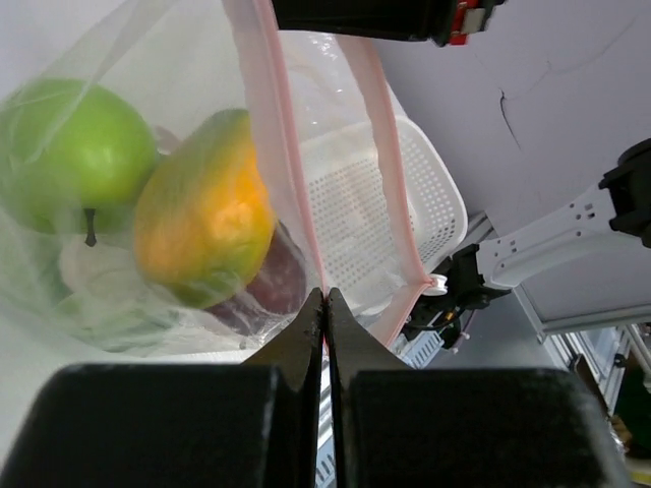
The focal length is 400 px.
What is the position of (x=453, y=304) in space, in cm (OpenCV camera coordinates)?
(19.8, 9.1, 63.2)

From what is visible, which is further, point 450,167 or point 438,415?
point 450,167

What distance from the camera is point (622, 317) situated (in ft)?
2.52

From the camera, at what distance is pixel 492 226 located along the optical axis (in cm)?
88.3

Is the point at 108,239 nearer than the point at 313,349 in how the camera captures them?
No

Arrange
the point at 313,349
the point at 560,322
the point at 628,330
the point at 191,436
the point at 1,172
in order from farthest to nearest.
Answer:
the point at 628,330 → the point at 560,322 → the point at 1,172 → the point at 313,349 → the point at 191,436

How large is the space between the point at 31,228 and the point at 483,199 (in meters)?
0.83

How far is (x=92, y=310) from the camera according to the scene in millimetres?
244

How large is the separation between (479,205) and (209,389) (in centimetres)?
92.1

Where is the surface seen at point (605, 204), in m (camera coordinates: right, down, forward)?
(0.286, -0.044, 0.406)

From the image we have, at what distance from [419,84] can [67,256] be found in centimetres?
79.9

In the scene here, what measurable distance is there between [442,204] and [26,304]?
1.988 ft

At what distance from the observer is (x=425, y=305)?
2.118 feet

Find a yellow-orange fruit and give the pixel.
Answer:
(203, 214)

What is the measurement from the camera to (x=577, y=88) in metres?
0.68

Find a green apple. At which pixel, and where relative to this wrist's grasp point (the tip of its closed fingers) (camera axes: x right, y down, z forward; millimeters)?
(76, 154), offset (-141, -70, 73)

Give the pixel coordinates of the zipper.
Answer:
(272, 154)

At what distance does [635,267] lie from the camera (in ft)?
2.37

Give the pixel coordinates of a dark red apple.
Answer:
(277, 287)

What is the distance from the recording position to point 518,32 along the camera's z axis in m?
0.70

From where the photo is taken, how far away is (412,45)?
2.733 feet
